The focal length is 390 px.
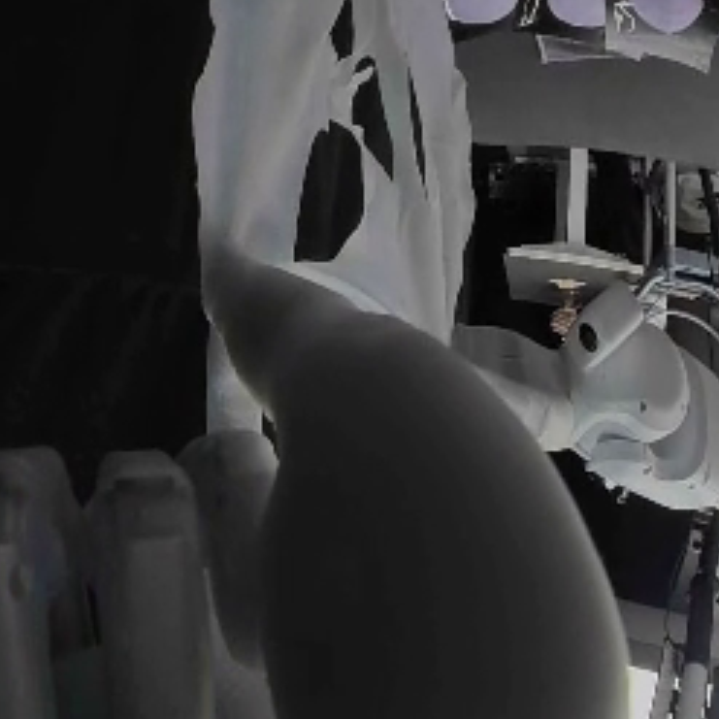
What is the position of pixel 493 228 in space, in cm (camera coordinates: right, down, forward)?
(99.9, -78.3, 281.3)

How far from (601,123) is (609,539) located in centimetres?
265.3

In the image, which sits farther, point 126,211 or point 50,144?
point 126,211

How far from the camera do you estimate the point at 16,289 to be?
289 millimetres

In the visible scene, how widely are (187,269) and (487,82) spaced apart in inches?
20.07

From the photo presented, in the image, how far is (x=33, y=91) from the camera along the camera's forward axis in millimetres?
274

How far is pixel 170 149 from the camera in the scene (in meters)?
0.448

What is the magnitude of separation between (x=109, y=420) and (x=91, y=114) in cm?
29.0

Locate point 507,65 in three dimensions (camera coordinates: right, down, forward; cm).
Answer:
(22.6, -34.9, 51.3)

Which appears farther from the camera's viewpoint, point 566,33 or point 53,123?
point 566,33

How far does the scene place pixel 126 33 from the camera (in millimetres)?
359

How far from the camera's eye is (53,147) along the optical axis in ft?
1.005

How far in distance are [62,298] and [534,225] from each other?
9.593ft

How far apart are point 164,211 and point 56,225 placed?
151 millimetres

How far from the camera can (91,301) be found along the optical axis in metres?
0.373

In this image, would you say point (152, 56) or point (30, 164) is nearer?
point (30, 164)

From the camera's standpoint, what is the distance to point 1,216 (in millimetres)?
266

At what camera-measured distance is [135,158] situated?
40.2 cm

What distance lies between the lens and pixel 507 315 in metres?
2.675

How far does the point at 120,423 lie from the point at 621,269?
168.2 cm

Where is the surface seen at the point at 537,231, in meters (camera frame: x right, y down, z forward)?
(1.282, -0.749, 2.669)
